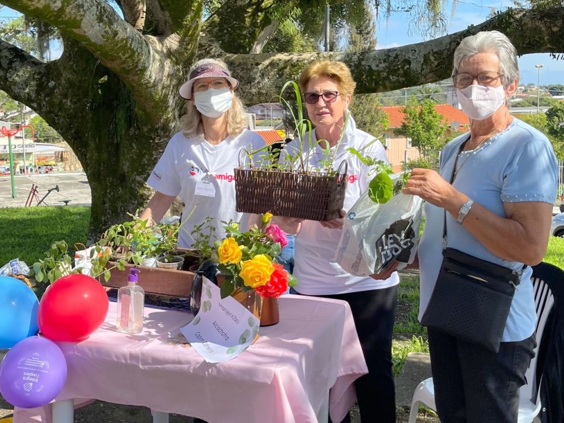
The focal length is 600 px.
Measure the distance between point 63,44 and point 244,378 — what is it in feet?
16.7

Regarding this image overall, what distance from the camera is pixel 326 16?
6.79 meters

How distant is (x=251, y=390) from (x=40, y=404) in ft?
2.43

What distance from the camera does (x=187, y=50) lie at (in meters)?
5.27

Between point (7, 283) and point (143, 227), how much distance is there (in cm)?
59

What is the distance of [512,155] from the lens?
197 centimetres

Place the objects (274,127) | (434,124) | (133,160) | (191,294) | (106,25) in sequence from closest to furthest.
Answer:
(191,294), (106,25), (274,127), (133,160), (434,124)

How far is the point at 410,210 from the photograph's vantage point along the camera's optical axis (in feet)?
7.55

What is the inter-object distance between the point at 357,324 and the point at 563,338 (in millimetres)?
862

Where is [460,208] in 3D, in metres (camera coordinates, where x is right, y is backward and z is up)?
(0.59, -1.98, 0.01)

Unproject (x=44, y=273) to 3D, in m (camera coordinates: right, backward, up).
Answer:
(-0.95, -2.37, -0.25)

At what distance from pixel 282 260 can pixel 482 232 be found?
4.16 ft

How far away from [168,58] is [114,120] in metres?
0.97

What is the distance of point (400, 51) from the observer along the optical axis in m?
5.40

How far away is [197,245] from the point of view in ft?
8.59

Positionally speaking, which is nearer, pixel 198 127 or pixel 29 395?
pixel 29 395

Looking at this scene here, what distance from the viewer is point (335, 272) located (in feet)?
9.04

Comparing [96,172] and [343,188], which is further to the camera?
[96,172]

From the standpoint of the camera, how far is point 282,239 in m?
2.36

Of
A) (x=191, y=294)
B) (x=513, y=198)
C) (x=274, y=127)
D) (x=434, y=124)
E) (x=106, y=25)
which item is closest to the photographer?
(x=513, y=198)

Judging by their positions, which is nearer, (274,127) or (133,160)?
(274,127)

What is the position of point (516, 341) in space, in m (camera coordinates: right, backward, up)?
(0.80, -2.04, -0.44)

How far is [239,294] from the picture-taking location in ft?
6.96
